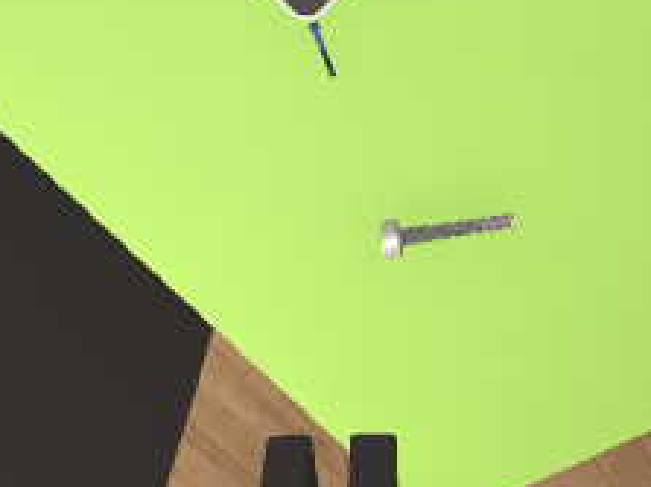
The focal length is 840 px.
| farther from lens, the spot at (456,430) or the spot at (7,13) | The spot at (456,430). |
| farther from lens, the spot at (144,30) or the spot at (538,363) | The spot at (538,363). |
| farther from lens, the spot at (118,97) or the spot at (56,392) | The spot at (56,392). |
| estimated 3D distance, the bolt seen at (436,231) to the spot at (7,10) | 0.216 meters. |
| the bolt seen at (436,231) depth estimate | 0.424 meters. |
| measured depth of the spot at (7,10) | 0.396 meters. |
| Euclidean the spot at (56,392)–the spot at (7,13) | 0.515 meters. |
